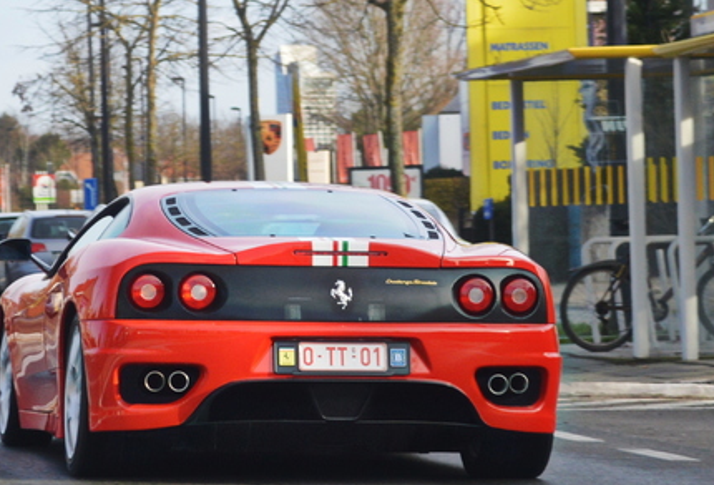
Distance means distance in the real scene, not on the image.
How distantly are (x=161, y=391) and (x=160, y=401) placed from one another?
40 millimetres

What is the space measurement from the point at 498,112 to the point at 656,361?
52.0ft

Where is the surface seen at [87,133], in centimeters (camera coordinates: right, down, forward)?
(-777, -314, 5349)

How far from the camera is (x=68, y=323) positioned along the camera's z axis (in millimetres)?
7926

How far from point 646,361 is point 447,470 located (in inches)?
282

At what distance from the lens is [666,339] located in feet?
51.3

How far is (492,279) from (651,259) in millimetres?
8736

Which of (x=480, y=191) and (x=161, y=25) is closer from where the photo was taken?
(x=480, y=191)

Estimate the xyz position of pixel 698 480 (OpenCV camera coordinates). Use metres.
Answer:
(1.49, 1.04, 8.16)

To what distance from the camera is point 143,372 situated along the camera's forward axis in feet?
23.7

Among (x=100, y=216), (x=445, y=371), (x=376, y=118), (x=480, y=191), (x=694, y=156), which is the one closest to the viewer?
(x=445, y=371)

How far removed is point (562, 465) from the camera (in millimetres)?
8710

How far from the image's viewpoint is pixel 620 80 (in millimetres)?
16987

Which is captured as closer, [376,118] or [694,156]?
[694,156]

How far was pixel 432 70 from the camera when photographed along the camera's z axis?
7308 centimetres

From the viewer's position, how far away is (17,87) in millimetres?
54136

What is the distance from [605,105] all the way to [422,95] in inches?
2221

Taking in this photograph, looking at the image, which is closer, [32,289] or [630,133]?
[32,289]

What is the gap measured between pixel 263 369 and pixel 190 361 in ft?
0.93

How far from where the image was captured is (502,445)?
26.0 ft

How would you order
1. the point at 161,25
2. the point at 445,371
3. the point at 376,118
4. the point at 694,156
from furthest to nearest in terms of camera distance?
the point at 376,118, the point at 161,25, the point at 694,156, the point at 445,371

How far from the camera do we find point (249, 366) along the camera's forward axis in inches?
281

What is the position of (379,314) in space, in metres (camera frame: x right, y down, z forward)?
(0.09, 0.28, 7.24)
